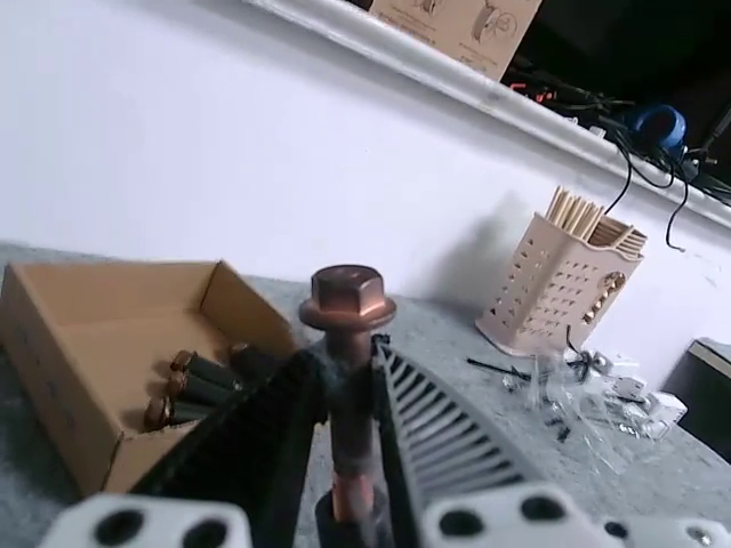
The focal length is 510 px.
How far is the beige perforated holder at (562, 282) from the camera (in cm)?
59.4
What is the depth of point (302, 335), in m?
0.369
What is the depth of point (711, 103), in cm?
88.4
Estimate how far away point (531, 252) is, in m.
0.585
